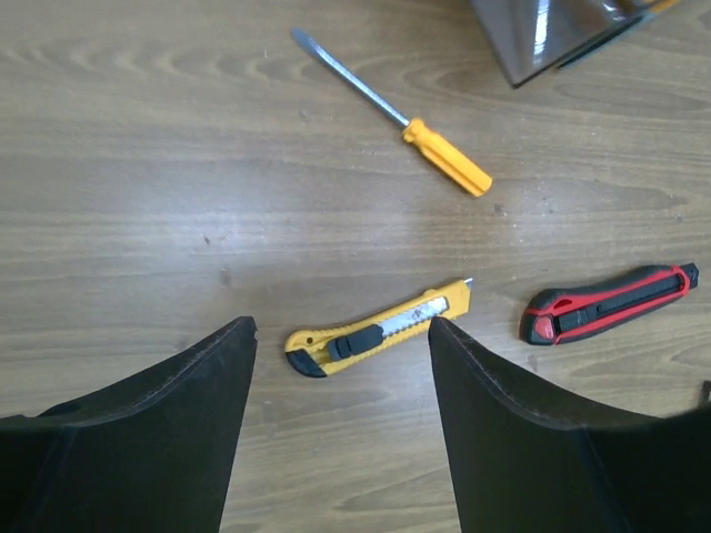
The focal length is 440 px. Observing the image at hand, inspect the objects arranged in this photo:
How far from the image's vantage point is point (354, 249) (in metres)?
0.28

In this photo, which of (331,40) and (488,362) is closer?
(488,362)

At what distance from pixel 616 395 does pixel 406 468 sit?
7.09 inches

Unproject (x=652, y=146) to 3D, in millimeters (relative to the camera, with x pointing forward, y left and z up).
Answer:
(345, -236, 101)

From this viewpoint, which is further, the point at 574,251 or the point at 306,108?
the point at 574,251

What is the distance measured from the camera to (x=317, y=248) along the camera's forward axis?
279 mm

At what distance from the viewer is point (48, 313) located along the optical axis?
9.52 inches

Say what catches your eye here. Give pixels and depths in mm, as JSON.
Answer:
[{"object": "flat yellow plastic utility knife", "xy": [378, 330], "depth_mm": 277}, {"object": "wood table", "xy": [133, 168], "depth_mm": 251}]

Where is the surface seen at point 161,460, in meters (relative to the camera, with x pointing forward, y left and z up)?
(0.080, 0.037, -0.035)

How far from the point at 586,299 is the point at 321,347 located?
192 mm

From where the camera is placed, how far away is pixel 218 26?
10.29 inches

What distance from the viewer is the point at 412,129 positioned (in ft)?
0.92

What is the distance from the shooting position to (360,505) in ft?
0.95

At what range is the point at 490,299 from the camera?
311 mm

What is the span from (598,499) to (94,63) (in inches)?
11.87

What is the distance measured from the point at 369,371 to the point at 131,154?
197 millimetres

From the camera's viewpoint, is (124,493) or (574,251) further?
(574,251)

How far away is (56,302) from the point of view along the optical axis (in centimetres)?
24.3
